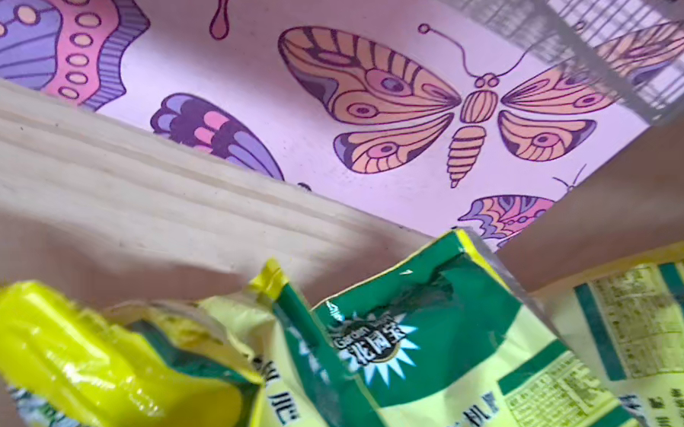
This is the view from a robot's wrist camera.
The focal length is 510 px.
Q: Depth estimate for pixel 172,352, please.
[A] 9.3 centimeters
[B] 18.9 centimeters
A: [A] 9.3 centimeters
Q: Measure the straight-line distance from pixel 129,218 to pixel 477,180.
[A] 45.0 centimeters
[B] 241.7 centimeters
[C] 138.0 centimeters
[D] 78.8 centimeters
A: [A] 45.0 centimeters
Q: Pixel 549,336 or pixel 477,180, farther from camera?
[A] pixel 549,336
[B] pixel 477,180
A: [B] pixel 477,180
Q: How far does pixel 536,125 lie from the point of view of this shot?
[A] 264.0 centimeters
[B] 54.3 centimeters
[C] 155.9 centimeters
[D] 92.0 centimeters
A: [B] 54.3 centimeters
